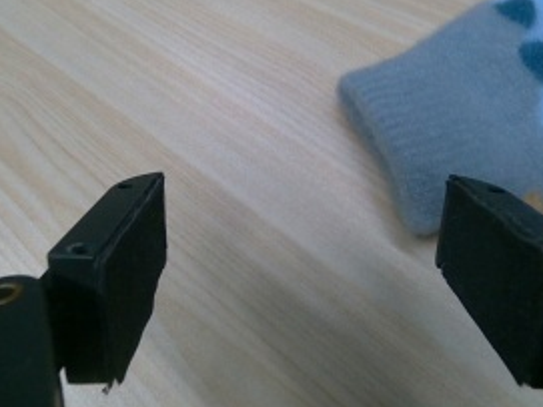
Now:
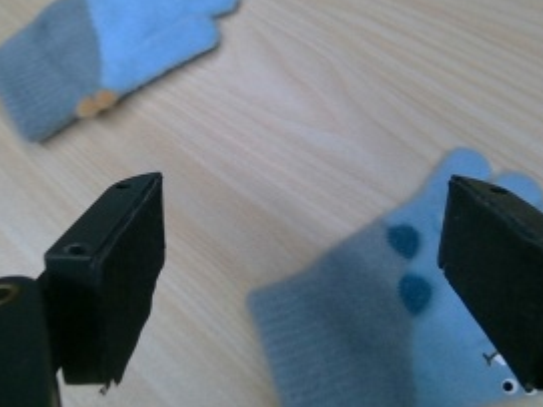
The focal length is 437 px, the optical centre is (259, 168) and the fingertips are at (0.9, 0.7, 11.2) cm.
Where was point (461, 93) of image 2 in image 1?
out of view
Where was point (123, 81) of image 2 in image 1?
out of view
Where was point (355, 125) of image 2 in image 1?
out of view
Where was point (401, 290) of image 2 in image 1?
[523, 58]
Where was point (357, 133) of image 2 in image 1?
out of view
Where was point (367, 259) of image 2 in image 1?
[477, 34]
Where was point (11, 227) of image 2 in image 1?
[58, 56]
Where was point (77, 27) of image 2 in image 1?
out of view
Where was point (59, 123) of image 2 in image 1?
out of view
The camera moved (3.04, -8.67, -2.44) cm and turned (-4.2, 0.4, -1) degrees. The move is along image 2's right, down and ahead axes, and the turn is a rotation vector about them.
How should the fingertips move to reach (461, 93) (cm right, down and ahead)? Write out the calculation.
Match in image 1: out of view, so can't triangulate
Depth by eye ≈ 19.9 cm
Right of the camera = (x - centre x) · depth / focal length = (461 - 259) · 19.9 / 437 = 9.2 cm
Down from the camera = (y - centre y) · depth / focal length = (93 - 168) · 19.9 / 437 = -3.4 cm
Offset = (right, down, depth) - fingertips = (9.2, -3.4, 19.9) - (0.9, 0.7, 11.2) = (8.3, -4.1, 8.7) cm
Between the fingers? no
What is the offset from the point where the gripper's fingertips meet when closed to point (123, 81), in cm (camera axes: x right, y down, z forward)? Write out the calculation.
Match in image 1: out of view, so can't triangulate
Depth by eye ≈ 20.7 cm
Right of the camera = (x - centre x) · depth / focal length = (123 - 259) · 20.7 / 437 = -6.4 cm
Down from the camera = (y - centre y) · depth / focal length = (81 - 168) · 20.7 / 437 = -4.1 cm
Offset = (right, down, depth) - fingertips = (-6.4, -4.1, 20.7) - (0.9, 0.7, 11.2) = (-7.3, -4.8, 9.5) cm
Between the fingers? no
